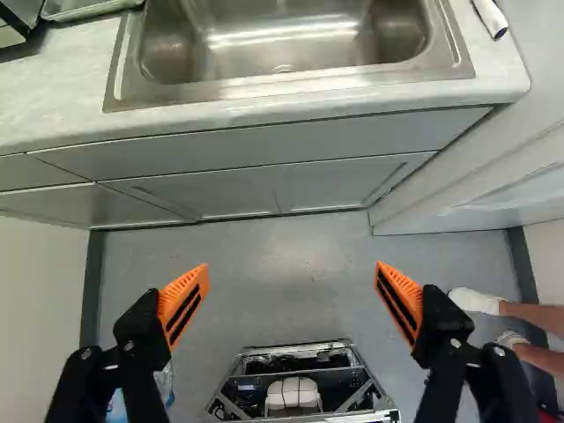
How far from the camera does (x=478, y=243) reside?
3.581 ft

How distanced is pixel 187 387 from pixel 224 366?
0.666ft

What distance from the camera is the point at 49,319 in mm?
904

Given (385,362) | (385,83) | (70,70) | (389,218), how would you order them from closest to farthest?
(385,83) → (70,70) → (389,218) → (385,362)

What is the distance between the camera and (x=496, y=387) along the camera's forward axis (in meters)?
0.088

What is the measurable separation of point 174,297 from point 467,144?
599 millimetres

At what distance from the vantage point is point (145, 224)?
104.6 centimetres

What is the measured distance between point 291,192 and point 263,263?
1.603 feet

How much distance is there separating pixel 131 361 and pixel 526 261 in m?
1.554

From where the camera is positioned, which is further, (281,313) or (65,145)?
(281,313)

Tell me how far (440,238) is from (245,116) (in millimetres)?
1175

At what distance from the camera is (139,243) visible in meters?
1.132

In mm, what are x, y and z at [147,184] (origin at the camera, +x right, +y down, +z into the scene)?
(-395, -99, 588)

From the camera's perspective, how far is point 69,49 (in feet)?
1.267

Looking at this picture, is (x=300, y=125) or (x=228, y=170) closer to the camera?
(x=300, y=125)

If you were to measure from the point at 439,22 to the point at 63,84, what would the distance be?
2.234 feet

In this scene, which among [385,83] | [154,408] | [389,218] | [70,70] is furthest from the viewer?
[389,218]

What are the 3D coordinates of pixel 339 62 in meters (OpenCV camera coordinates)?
(0.137, -0.429, 0.569)

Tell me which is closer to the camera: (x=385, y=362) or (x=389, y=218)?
(x=389, y=218)

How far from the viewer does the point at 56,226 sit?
949mm

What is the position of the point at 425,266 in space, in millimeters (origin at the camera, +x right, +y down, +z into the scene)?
(696, 238, 1078)

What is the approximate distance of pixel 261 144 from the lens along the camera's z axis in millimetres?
433

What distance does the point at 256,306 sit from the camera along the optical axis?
106.3 cm
